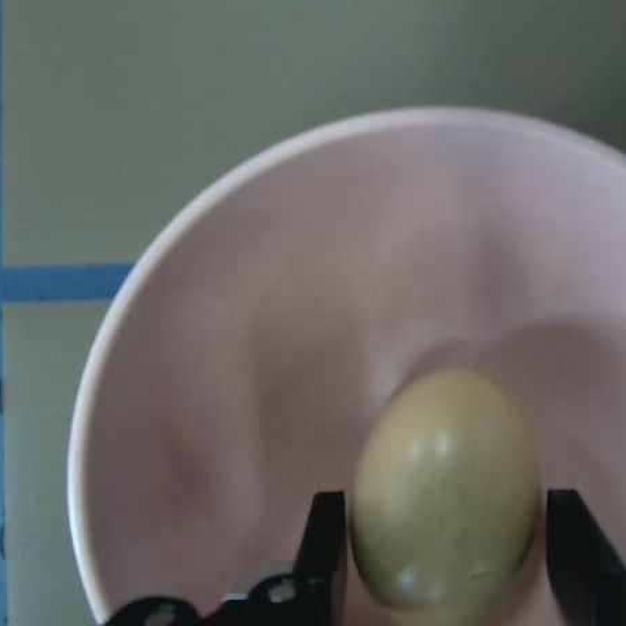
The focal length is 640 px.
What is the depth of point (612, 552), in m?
0.124
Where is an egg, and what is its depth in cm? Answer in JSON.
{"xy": [445, 489], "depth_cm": 13.5}
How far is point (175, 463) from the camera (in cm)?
14.0
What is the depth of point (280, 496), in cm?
15.8
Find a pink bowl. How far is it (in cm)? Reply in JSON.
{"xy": [433, 229], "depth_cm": 14.5}
